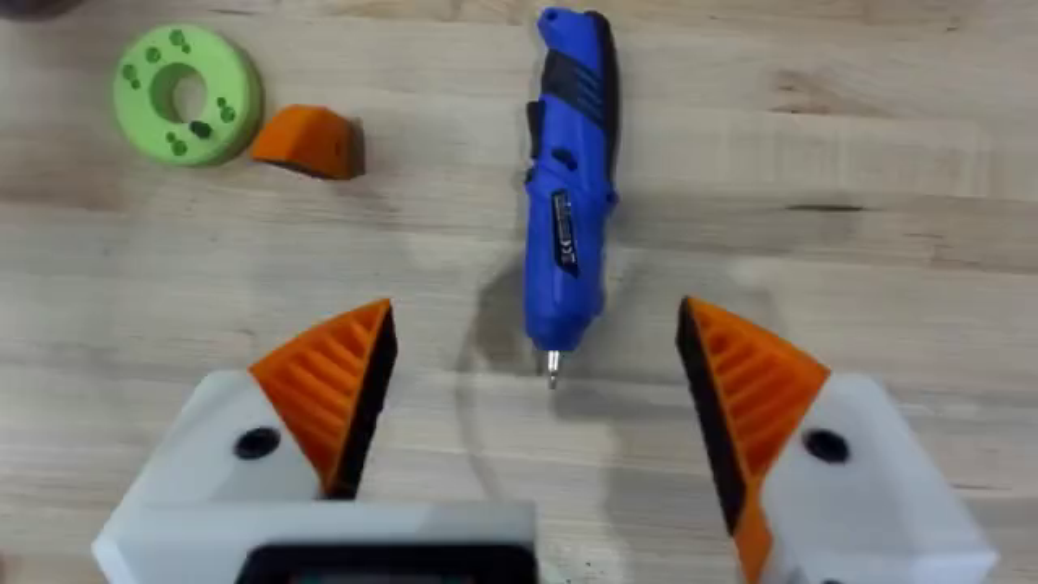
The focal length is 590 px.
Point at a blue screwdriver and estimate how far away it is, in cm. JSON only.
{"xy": [574, 111], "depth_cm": 34.3}
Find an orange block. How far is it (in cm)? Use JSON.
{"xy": [308, 140], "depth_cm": 32.7}
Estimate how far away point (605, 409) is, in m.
0.39
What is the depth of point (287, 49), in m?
0.39
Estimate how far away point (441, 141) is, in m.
0.39
